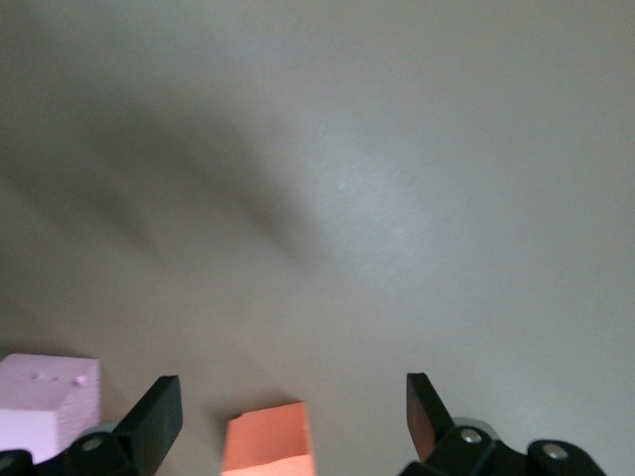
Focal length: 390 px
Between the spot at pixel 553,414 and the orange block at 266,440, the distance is two hundred sixty-one millimetres.
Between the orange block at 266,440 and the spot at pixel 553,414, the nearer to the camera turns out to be the orange block at 266,440.
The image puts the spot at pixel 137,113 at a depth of two hundred fifty-two millimetres.
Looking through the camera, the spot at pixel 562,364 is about three hundred thirty-five millimetres away.
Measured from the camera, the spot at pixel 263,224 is two hundred seventy-nine millimetres away.
